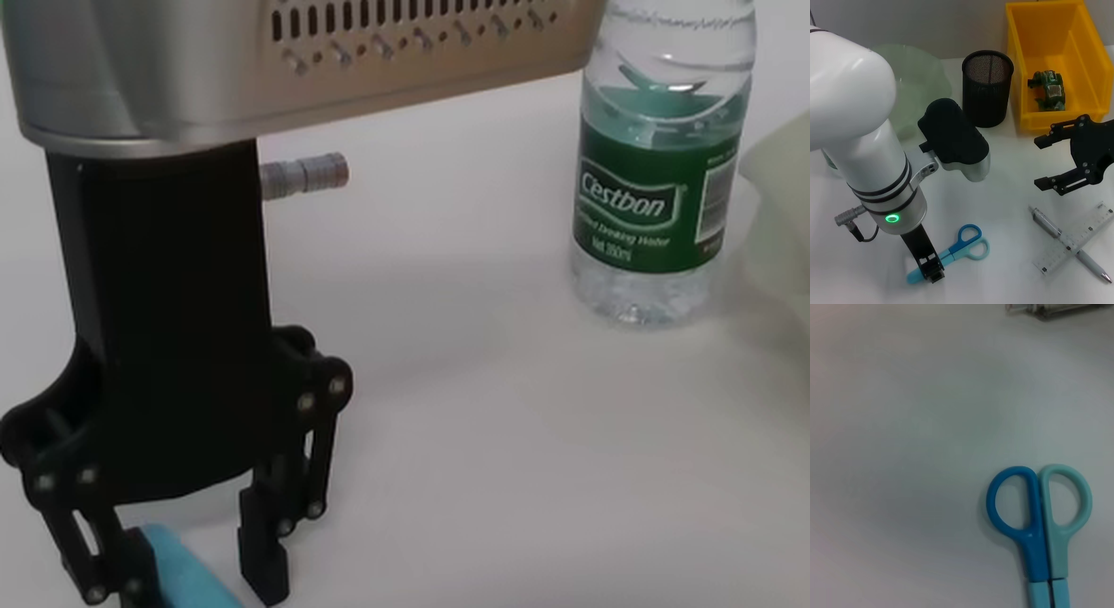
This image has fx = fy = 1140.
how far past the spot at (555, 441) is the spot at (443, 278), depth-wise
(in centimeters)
8.0
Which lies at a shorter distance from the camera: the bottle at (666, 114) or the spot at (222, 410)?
spot at (222, 410)
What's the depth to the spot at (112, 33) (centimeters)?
22.3
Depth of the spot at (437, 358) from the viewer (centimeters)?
44.0
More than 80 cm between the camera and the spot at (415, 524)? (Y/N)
N
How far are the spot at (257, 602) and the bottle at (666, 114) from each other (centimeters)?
21.0
